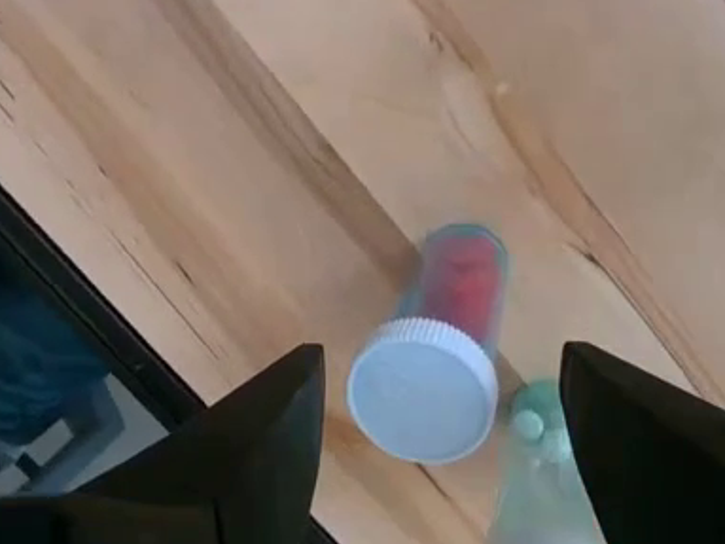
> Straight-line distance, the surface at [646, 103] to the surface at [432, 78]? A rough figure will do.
46 millimeters
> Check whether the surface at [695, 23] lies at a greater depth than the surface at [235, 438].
Yes
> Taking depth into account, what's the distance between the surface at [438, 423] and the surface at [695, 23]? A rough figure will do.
93 millimeters
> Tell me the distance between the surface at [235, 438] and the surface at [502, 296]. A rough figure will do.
89 millimeters
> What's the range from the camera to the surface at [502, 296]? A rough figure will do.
144 millimeters
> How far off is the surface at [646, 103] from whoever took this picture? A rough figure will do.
124 millimeters
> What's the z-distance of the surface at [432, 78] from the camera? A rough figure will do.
138 millimeters
